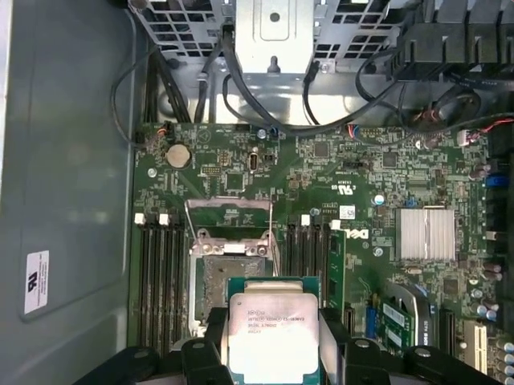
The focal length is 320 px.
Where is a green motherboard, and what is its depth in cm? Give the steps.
Position in the image: (341, 196)
Endpoints: (132, 237), (485, 240)
Span in pixels = √((485 − 132)² + (240 − 237)²) = 353 px
Physical span ≈ 29.9 cm
Depth = focal length × physical span ÷ span in pixels = 320 × 29.9 ÷ 353 = 27.1 cm
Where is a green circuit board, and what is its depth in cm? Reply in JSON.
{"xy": [329, 176], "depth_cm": 27.2}
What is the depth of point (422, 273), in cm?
26.6
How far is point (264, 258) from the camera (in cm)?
26.6
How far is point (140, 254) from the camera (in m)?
0.270
